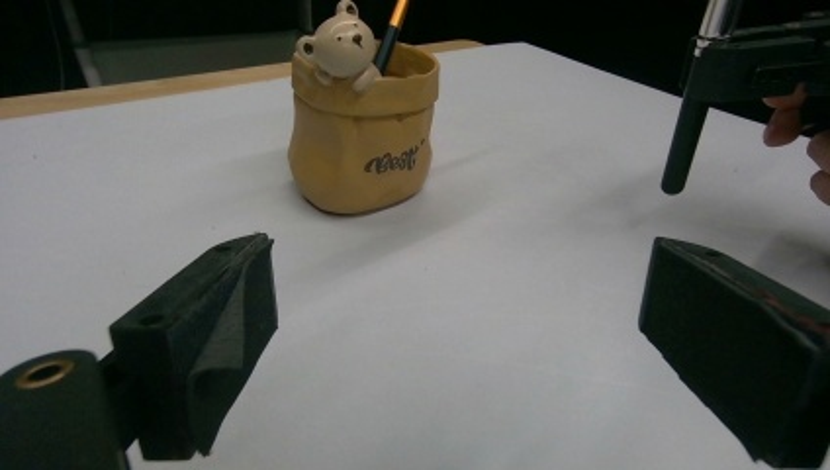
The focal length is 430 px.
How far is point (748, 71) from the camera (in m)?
0.18
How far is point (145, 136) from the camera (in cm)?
29.1
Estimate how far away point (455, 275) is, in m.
0.21
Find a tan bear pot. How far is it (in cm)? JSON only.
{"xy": [361, 147], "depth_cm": 21.6}
